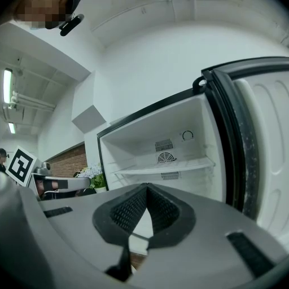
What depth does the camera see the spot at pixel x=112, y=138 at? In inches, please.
12.6 in
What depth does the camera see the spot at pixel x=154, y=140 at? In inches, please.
16.4 in
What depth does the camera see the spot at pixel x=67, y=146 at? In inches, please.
44.8 in
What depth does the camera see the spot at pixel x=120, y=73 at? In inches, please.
31.1 in
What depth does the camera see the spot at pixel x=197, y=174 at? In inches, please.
12.6 in
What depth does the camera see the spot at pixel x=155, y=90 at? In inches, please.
25.8 in
